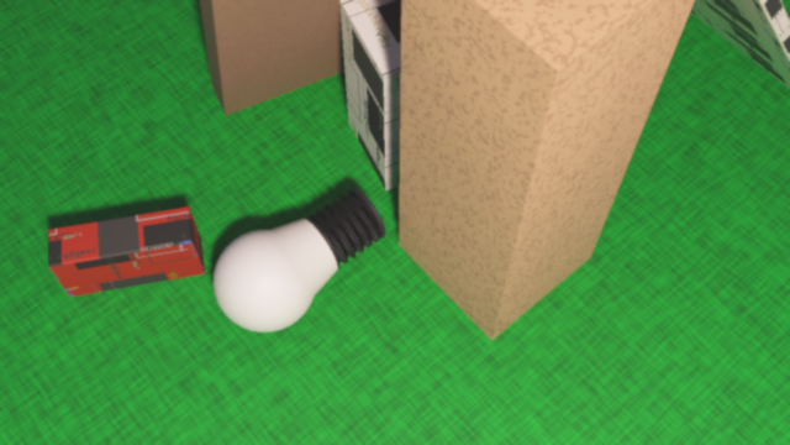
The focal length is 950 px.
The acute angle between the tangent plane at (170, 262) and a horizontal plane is 90°.
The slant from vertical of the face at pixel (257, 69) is 19°.
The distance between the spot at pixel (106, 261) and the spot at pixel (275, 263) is 73 mm.
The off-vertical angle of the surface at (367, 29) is 90°.
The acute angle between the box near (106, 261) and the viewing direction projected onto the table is 79°.
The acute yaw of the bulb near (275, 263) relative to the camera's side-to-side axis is 37°.
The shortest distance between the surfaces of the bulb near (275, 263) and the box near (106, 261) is 11 mm.
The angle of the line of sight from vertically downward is 29°.
